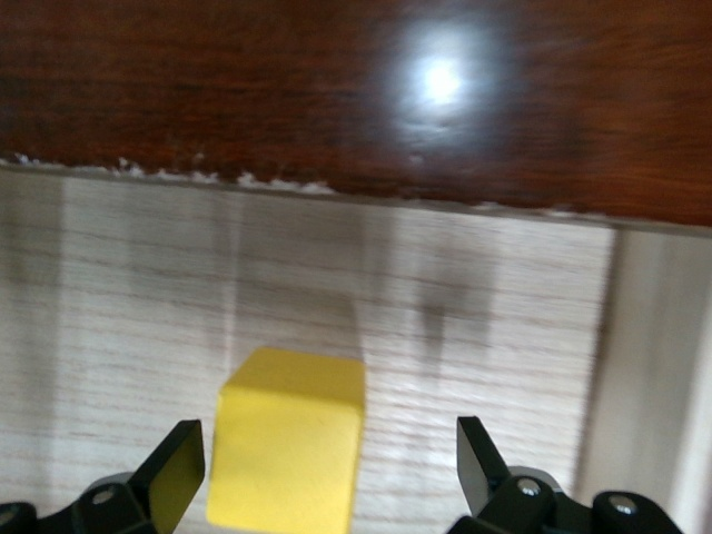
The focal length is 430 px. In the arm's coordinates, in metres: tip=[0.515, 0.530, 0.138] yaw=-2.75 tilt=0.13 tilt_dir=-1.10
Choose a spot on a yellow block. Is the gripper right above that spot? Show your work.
Yellow block: at (293, 439)
Going straight down, the gripper lands at: (330, 425)
Error right in the picture ≈ -0.010 m
Error up in the picture ≈ 0.004 m
Picture right, in the arm's axes = (cos(yaw), sin(yaw)) = (cos(-2.75), sin(-2.75)) = (-0.924, -0.382)
Picture up, in the arm's axes = (-sin(yaw), cos(yaw)) = (0.382, -0.924)
Move = error right * picture right + error up * picture up = -0.010 * (-0.924, -0.382) + 0.004 * (0.382, -0.924) = (0.011, 0.000) m
Target = tip + move = (0.515, 0.530) + (0.011, 0.000) = (0.526, 0.530) m
Distance to move = sqrt(0.011^2 + 0.000^2) = 0.011 m
Lined up (within 0.02 m)? 0.011 < 0.02, so yes
